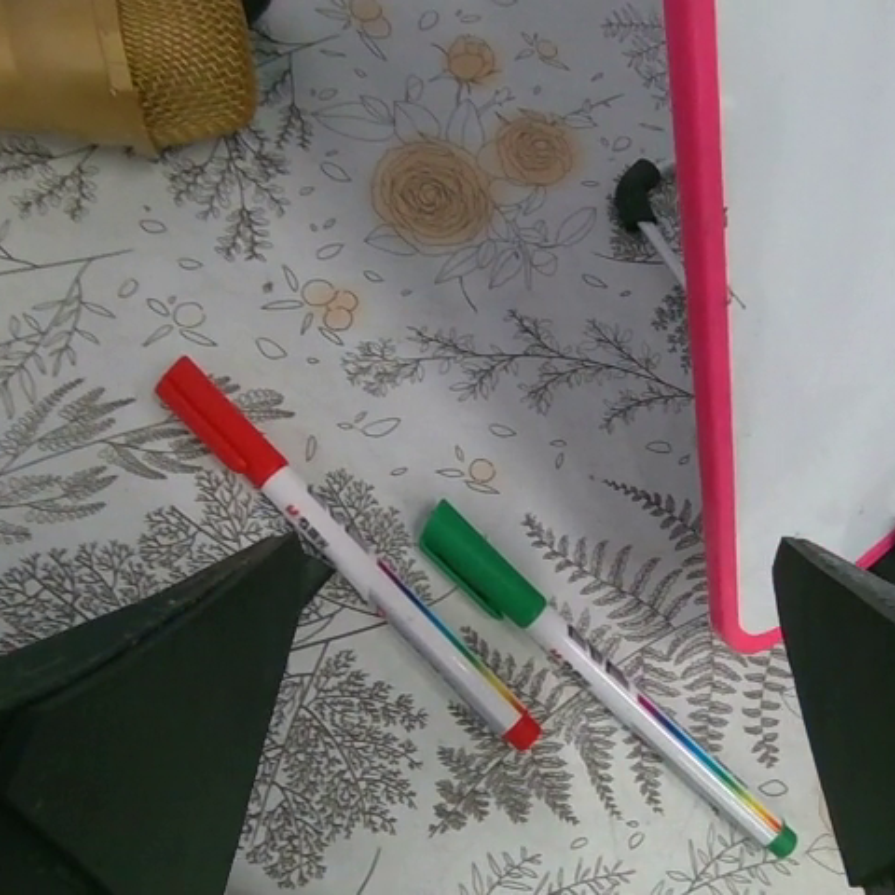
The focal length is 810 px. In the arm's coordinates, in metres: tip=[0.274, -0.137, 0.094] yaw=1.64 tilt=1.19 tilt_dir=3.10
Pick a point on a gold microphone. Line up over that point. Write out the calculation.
Gold microphone: at (116, 73)
Spot straight below the gripper: (453, 607)
Offset right in the image ≈ -0.098 m
Offset up in the image ≈ 0.122 m
Image right, in the arm's axes = (cos(yaw), sin(yaw)) = (cos(1.64), sin(1.64)) = (-0.069, 0.998)
Image up, in the arm's axes = (-sin(yaw), cos(yaw)) = (-0.998, -0.069)
Move = offset right × image right + offset up × image up = -0.098 × (-0.069, 0.998) + 0.122 × (-0.998, -0.069) = (-0.115, -0.106) m
Target = tip + move = (0.274, -0.137) + (-0.115, -0.106) = (0.159, -0.243) m
Length of the move = √((-0.115)² + (-0.106)²) = 0.156 m
Lined up already (within 0.02 m)? 0.156 ≥ 0.02, so no
